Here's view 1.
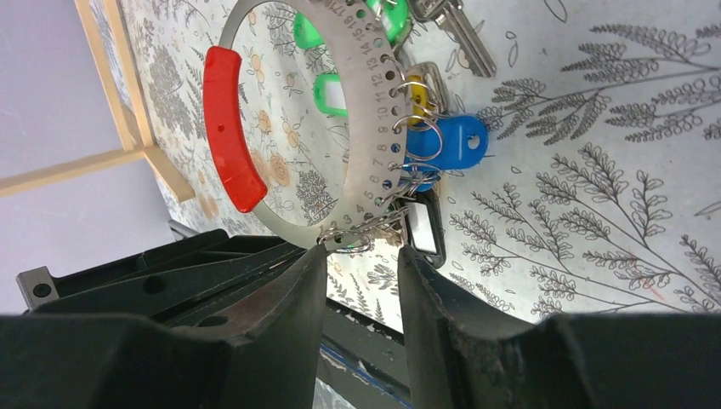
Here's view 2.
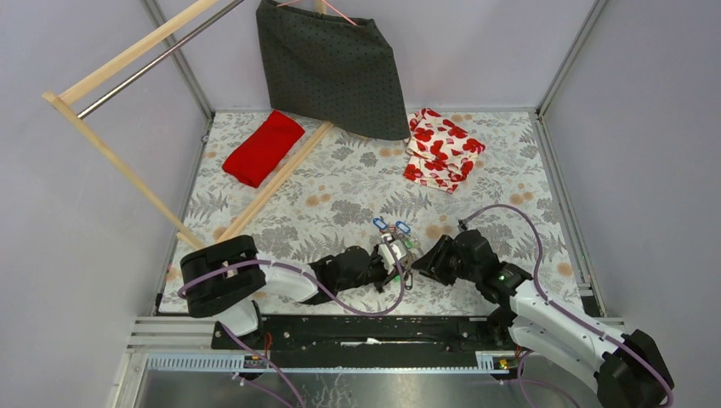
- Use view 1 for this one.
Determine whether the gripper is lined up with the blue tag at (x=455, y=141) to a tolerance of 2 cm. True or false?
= false
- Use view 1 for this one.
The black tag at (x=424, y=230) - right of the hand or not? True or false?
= true
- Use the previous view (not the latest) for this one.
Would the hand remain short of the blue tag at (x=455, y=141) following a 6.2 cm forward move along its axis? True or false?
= false
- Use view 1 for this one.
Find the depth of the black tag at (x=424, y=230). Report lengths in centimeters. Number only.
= 19.6
